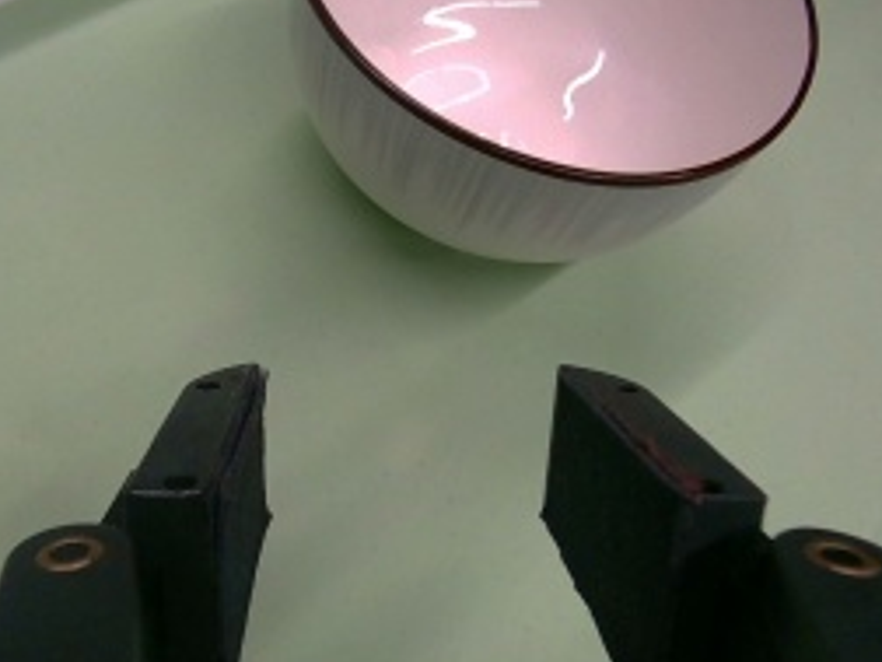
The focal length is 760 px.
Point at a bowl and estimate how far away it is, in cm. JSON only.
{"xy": [540, 103], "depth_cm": 21.2}
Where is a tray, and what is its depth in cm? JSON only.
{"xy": [29, 222], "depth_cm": 18.8}
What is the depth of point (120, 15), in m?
0.218
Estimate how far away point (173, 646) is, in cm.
7.8
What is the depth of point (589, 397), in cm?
9.4
